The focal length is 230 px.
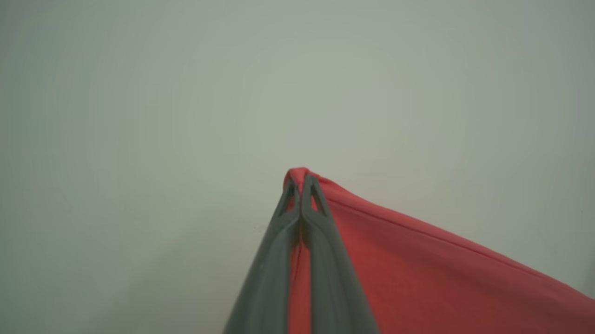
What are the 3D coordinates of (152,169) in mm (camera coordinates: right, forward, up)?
(-171, 261, 9)

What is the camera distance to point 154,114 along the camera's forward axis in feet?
0.810

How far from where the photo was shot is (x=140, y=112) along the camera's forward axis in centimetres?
23.3

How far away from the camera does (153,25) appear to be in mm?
258

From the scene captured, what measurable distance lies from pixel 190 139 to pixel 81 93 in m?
0.112

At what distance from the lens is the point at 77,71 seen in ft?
0.746

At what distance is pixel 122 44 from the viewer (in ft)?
0.807

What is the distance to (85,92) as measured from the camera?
0.703ft

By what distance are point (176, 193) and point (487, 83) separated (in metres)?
0.518

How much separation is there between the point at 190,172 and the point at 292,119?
156mm

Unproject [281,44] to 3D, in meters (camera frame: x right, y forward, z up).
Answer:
(-0.022, 0.311, 0.187)

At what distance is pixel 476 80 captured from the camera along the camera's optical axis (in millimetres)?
365

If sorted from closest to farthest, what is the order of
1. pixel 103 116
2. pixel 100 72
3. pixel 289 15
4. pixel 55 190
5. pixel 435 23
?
pixel 55 190 → pixel 103 116 → pixel 100 72 → pixel 289 15 → pixel 435 23

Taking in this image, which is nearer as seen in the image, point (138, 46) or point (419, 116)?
point (138, 46)

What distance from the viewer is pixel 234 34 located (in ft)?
0.961

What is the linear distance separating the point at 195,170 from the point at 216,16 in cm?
20.6

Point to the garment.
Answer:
[418, 279]

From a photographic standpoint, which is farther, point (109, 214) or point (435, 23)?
point (435, 23)
